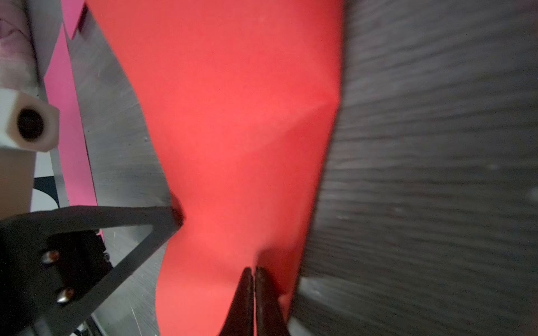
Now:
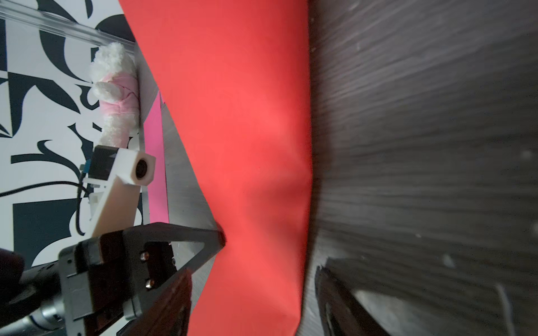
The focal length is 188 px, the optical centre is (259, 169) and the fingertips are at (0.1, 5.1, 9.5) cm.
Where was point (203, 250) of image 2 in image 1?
[152, 235]
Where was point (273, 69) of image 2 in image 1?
out of view
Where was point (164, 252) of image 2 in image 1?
[88, 245]
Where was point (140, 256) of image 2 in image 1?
[41, 258]
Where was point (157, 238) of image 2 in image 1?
[71, 227]
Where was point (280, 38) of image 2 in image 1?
out of view
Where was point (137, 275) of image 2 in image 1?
[38, 287]
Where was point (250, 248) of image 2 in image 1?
[225, 220]
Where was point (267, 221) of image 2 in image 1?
[254, 183]
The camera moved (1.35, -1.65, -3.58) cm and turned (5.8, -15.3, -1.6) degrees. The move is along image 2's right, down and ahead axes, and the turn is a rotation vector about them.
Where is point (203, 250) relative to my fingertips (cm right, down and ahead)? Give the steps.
In image 1: (152, 235)
Lens distortion: small
With the camera's turn undone = (152, 235) rotated by (-5.8, 15.3, 1.6) degrees = (206, 247)
Disparity in x = 206 - 203 = 3 px, too small to triangulate
Depth ≈ 16.8 cm
Right of the camera ≈ -5.0 cm
Down from the camera ≈ 6.7 cm
Offset = (right, down, depth) - fingertips = (-5.0, 6.7, 16.8) - (0.1, 5.1, 9.5) = (-5.1, 1.6, 7.3) cm
Is that point where the fingertips would close? no
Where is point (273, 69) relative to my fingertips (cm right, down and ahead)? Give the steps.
In image 1: out of view, so can't triangulate
Depth ≈ 8.8 cm
Right of the camera ≈ 0.6 cm
Down from the camera ≈ -4.4 cm
Offset = (right, down, depth) - fingertips = (0.6, -4.4, 8.8) - (0.1, 5.1, 9.5) = (0.5, -9.5, -0.7) cm
Is that point where the fingertips would close? no
